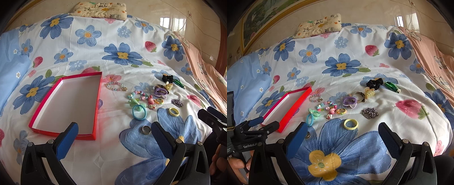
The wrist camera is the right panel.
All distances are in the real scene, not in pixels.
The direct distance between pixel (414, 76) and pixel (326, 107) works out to 56.5 cm.
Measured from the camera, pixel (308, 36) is 57.5 cm away.
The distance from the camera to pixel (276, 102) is 44.5 cm.
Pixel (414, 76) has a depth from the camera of 41.4 cm.
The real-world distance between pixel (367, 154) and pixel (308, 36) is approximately 84.3 cm.
